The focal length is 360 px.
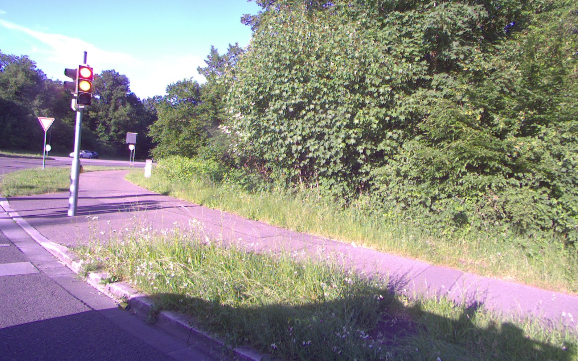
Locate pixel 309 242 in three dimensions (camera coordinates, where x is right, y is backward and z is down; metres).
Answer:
(0.43, -7.38, 1.24)

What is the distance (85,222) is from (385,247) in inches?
247

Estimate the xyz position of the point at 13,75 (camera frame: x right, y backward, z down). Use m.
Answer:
(-48.50, -64.43, -17.79)

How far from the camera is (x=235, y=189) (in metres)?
13.0

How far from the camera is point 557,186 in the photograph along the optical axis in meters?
6.61

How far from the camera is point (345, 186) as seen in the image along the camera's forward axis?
36.6ft

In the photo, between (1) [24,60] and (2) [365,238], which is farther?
(1) [24,60]

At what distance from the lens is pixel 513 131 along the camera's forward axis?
24.1 ft

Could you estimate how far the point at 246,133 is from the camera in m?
13.0

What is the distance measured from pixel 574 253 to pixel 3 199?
12.9 metres

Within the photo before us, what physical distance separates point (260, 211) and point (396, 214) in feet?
11.6

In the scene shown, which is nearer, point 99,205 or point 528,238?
point 528,238

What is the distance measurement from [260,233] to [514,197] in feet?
17.5

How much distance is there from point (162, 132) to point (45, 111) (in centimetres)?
5082

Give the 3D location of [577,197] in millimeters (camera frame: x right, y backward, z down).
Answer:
(5388, -6544, 304)

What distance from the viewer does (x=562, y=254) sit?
6.60 m

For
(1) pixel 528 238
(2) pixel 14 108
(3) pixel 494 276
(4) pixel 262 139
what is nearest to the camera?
(3) pixel 494 276

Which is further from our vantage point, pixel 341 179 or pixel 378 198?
pixel 341 179

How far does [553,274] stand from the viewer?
5.81 meters

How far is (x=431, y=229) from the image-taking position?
8.02 metres

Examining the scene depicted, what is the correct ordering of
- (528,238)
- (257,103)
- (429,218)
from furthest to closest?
(257,103)
(429,218)
(528,238)

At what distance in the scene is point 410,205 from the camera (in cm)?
897

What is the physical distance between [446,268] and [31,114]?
78862mm
